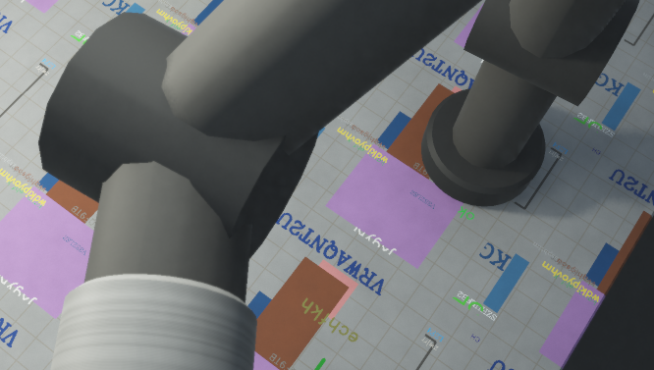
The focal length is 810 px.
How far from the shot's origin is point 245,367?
27.6 cm

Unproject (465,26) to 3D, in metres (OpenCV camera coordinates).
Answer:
(0.134, -0.153, 0.787)

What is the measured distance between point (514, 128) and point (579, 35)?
0.507 feet

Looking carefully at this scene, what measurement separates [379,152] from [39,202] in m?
0.299

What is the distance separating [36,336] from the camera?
63.9cm

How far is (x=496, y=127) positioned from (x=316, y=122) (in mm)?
361

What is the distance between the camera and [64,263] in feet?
2.179

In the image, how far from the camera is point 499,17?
0.521m

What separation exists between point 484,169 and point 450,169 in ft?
0.095

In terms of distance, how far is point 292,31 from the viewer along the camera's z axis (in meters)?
0.263

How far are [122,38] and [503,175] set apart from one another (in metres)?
0.446

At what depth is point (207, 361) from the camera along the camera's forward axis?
260 millimetres

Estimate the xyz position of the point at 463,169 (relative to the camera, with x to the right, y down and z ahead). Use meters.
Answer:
(0.114, -0.013, 0.686)

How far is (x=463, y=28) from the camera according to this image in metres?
0.786

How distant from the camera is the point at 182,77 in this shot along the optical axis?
0.289 meters

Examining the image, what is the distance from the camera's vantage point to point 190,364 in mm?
256

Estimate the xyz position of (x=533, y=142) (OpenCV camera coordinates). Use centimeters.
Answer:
(17.6, -3.6, 70.1)
